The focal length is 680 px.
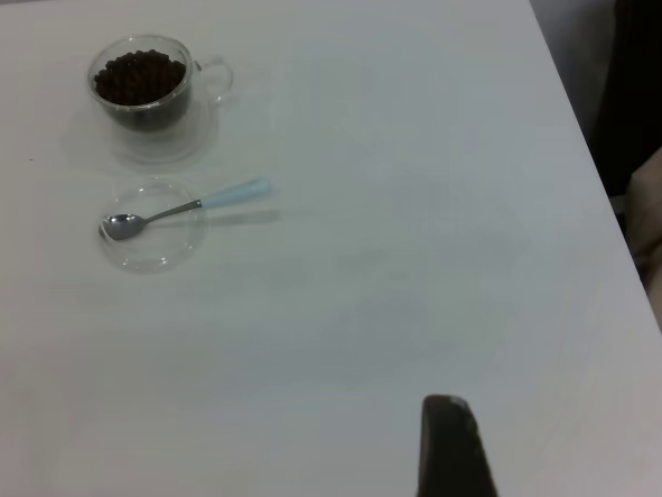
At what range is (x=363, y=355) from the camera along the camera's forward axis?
508 millimetres

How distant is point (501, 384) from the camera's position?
0.50 m

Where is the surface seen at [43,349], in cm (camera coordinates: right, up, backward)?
(-21.7, -7.6, -51.2)

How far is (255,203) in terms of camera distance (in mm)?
583

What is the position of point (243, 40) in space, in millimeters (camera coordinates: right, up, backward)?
(-88, 208, -689)

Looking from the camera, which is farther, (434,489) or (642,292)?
(642,292)

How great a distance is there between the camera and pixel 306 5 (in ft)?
2.35

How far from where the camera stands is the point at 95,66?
0.59m

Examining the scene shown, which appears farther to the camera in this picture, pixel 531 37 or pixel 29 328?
pixel 531 37

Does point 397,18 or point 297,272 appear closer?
point 297,272

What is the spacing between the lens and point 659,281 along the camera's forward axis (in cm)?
65.3

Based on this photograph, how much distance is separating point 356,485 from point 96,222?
30.4 cm

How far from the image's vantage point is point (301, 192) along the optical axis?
589mm

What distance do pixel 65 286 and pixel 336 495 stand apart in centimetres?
26.8

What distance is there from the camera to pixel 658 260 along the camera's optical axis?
680mm

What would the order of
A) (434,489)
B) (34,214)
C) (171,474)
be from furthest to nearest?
(34,214) > (171,474) > (434,489)

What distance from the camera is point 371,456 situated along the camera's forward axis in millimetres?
469

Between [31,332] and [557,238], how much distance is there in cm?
42.1

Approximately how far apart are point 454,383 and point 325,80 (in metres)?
0.32

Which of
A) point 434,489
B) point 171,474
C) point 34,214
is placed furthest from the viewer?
point 34,214

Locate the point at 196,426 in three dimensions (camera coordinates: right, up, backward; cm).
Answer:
(-9.5, -12.6, -48.0)

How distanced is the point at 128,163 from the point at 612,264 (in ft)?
1.37

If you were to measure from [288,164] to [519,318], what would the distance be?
9.29 inches
